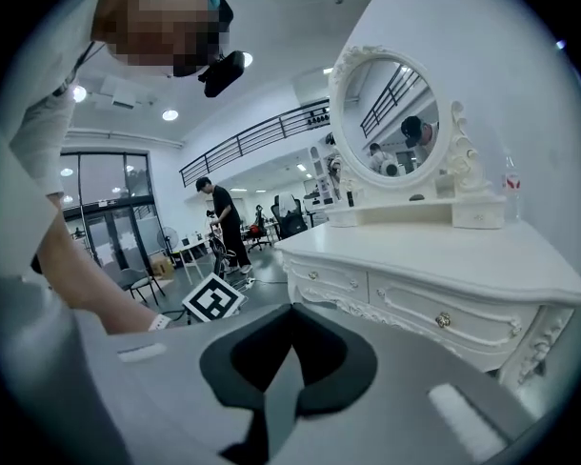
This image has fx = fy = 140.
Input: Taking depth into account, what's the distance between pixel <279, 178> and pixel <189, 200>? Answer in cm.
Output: about 383.1 cm
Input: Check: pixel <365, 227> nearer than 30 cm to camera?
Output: no
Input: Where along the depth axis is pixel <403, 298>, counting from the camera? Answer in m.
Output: about 0.265 m
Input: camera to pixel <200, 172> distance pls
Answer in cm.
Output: about 468.7 cm
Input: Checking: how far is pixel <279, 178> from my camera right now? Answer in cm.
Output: about 520.2 cm
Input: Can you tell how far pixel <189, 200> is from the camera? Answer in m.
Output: about 5.165 m
